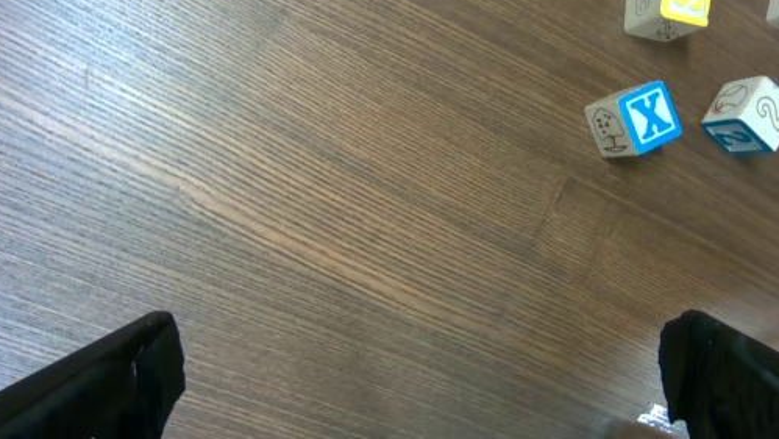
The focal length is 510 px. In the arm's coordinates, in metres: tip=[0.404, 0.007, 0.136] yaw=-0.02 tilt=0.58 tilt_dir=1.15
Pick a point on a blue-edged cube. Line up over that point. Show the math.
Blue-edged cube: pixel (633, 117)
Spot straight below the gripper: (347, 252)
Error right in the picture ≈ 0.133 m
Error up in the picture ≈ 0.066 m
Picture right, in the arm's axes = (cos(yaw), sin(yaw)) = (cos(-0.02), sin(-0.02)) = (1.000, -0.020)
Picture up, in the arm's axes = (-sin(yaw), cos(yaw)) = (0.020, 1.000)
Move = error right · picture right + error up · picture up = 0.133 · (1.000, -0.020) + 0.066 · (0.020, 1.000) = (0.134, 0.063) m
Goal = tip + move = (0.404, 0.007) + (0.134, 0.063) = (0.538, 0.070) m
Distance to move = √(0.134² + 0.063²) = 0.148 m
Lined up before the move (within 0.02 m)? 0.148 ≥ 0.02, so no
